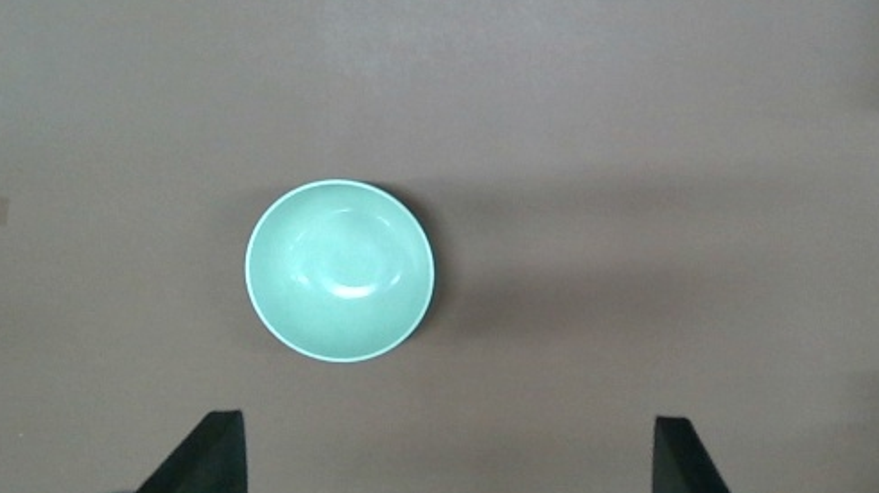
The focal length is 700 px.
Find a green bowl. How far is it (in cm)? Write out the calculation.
Position in the image: (339, 257)
Edge pixels: (246, 270), (433, 270)
Apparent size = 433 - 246 = 187 px
Actual size: about 13.4 cm
Depth = focal length * actual size / apparent size = 700 * 13.4 / 187 = 50.2 cm
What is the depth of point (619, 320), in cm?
55.2
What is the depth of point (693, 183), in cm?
53.5
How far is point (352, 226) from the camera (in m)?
0.537
